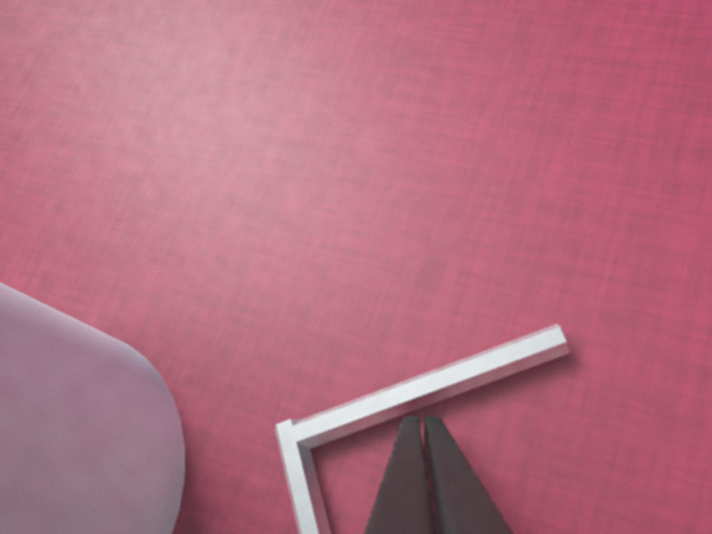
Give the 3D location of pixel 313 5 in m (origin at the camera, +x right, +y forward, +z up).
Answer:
(-0.011, 0.184, 0.069)

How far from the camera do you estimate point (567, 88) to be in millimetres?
152

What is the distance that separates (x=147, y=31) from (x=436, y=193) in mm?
104

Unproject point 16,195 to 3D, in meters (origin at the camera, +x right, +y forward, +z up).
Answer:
(-0.092, 0.188, 0.019)

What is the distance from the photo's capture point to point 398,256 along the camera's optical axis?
0.148m

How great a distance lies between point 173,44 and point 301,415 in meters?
0.113

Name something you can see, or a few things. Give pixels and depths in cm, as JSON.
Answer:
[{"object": "hex key", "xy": [392, 406], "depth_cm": 13.0}]

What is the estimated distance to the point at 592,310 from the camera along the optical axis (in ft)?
0.432

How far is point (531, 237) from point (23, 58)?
0.532 ft

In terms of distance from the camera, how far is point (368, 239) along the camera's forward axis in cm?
15.2

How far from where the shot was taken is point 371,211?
0.154 meters

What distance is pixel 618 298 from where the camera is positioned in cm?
13.1

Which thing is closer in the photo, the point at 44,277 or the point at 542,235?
the point at 542,235

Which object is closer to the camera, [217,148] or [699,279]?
[699,279]

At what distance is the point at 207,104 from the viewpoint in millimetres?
181

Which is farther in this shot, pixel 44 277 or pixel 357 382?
pixel 44 277

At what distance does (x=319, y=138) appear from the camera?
0.166 meters
